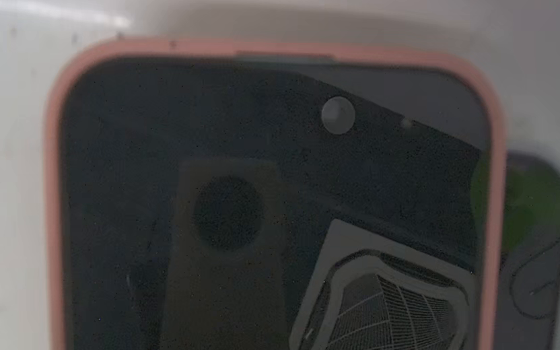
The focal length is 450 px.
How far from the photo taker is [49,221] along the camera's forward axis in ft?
0.23

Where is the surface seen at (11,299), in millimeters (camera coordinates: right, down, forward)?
(-53, 23, 84)

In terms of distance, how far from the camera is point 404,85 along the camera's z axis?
0.08 metres

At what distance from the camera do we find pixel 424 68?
7.7cm

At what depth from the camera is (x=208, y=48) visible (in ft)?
0.24

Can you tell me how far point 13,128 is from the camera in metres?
0.08

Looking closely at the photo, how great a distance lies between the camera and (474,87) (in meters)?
0.08

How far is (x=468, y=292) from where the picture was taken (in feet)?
0.25

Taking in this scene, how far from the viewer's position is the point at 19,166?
84 mm

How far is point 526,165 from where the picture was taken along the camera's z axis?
0.09 m

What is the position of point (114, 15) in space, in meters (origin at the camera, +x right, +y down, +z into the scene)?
(-0.028, -0.025, 0.082)

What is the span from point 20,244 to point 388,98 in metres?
0.07

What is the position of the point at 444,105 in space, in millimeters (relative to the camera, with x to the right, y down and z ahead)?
(27, -10, 78)
